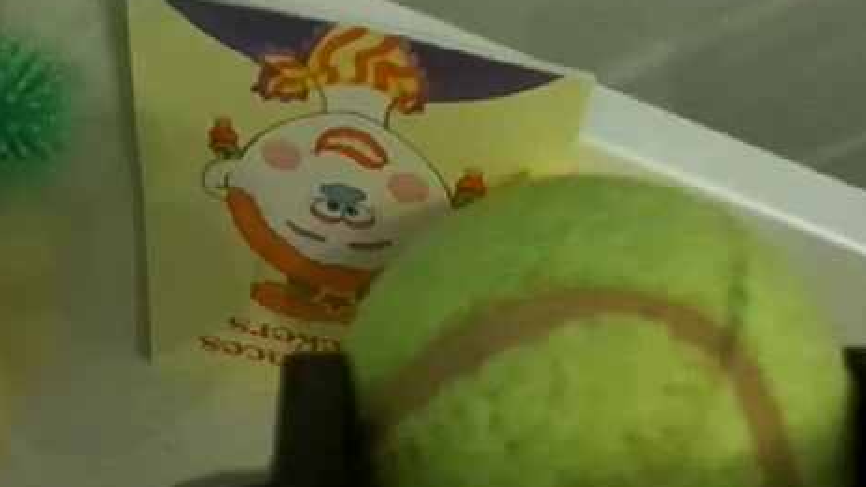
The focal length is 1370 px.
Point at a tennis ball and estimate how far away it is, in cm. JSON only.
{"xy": [592, 349], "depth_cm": 15.0}
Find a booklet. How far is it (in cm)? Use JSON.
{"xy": [327, 131], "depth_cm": 31.4}
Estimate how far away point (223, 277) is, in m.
0.365
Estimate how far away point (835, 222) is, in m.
0.312
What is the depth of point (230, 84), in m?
0.310
